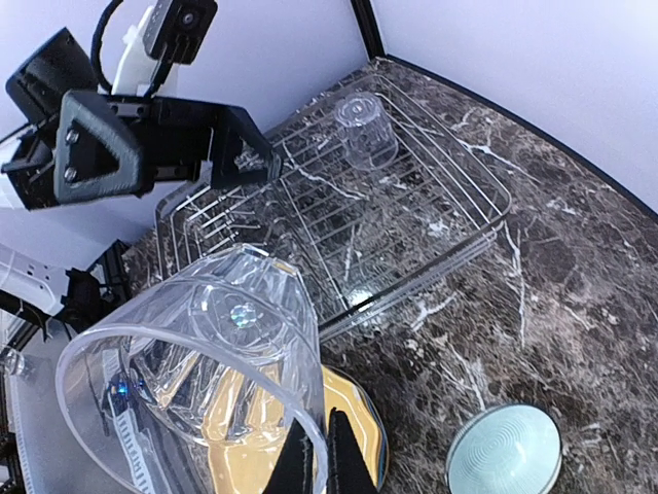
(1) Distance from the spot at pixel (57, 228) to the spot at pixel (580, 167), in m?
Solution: 0.953 meters.
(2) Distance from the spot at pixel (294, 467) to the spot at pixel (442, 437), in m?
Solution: 0.340 meters.
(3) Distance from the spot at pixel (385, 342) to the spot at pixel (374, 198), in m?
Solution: 0.214 meters.
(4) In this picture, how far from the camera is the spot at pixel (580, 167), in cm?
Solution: 41.7 centimeters.
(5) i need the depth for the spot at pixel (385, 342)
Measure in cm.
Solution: 40.7 centimeters.
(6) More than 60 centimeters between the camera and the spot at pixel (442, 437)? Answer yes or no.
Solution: No.
